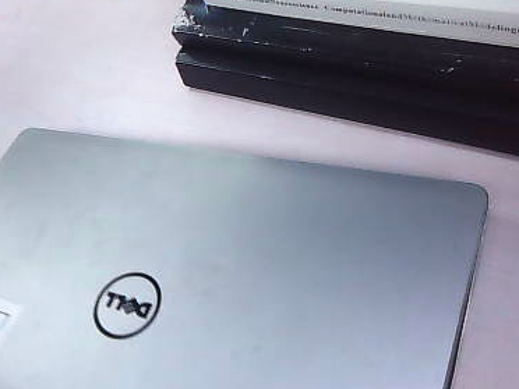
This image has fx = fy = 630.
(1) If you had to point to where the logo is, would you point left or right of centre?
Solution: left
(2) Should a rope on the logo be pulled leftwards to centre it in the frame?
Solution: no
